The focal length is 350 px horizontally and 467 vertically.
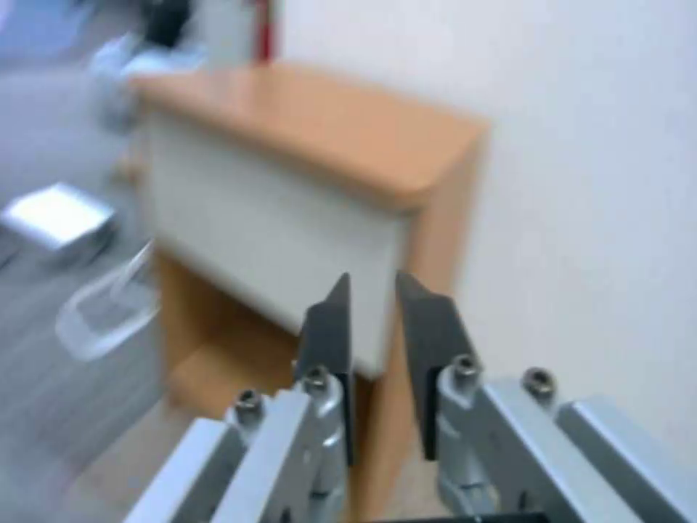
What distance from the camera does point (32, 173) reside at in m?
1.258

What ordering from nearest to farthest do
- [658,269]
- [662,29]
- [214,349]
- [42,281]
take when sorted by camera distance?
[662,29]
[658,269]
[214,349]
[42,281]

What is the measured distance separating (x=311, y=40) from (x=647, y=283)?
66.0 cm

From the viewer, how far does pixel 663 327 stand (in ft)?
1.932

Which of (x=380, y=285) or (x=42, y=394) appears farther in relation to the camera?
(x=42, y=394)

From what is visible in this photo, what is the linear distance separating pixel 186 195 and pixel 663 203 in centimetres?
69.1

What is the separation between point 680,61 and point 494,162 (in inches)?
9.82

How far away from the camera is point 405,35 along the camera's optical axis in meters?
0.591

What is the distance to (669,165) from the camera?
516 millimetres

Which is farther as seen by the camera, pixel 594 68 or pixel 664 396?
pixel 664 396

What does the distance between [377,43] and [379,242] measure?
0.375 meters

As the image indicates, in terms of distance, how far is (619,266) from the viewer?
1.913ft

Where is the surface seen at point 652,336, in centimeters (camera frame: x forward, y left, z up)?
(60.1, -52.0, -9.9)

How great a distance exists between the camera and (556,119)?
55.0 cm

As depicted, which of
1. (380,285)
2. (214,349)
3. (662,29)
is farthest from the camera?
(214,349)

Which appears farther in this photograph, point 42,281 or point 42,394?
point 42,281

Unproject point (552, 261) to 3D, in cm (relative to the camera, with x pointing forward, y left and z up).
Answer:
(62.2, -35.8, -0.2)

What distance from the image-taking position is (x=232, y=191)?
40.4 centimetres

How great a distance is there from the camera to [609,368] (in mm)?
646

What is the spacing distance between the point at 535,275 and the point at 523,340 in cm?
10.9

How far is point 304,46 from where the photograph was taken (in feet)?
2.171

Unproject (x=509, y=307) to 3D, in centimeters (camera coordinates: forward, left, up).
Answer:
(68.0, -30.8, -6.8)

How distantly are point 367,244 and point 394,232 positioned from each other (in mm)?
31
